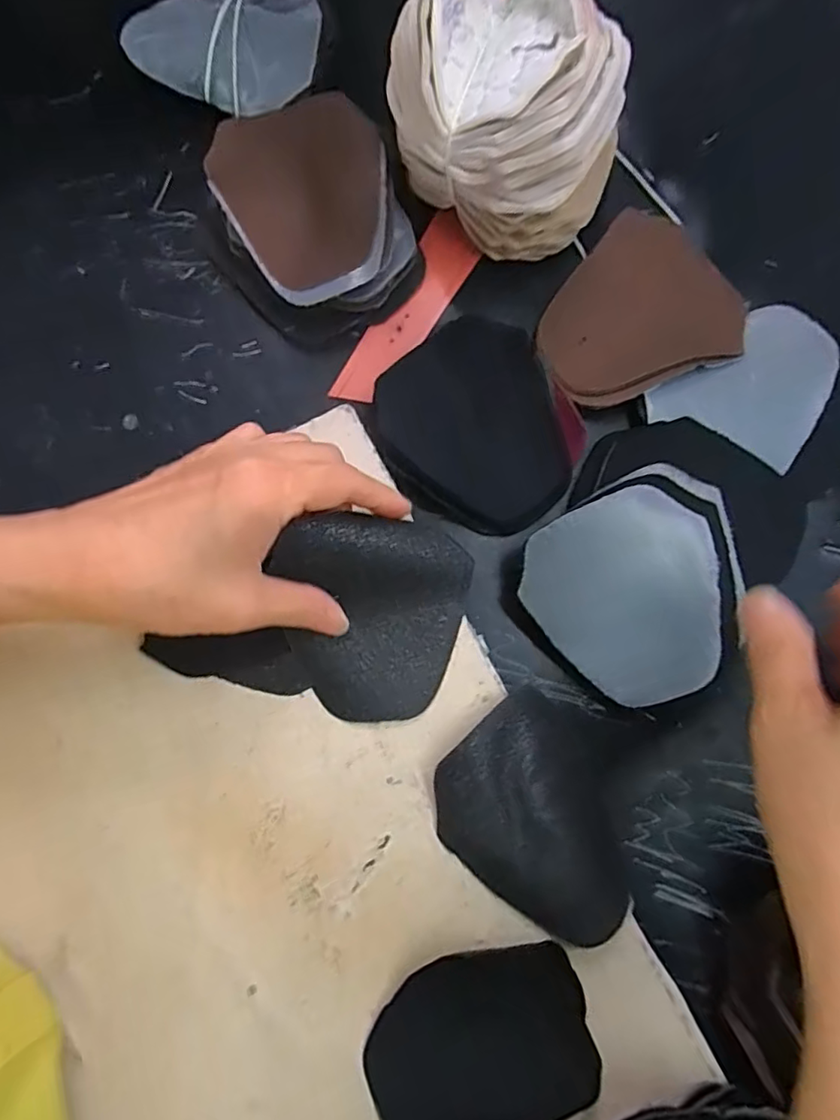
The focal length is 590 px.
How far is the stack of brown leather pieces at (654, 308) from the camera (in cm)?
32.0
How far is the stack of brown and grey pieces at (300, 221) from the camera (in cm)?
31.7
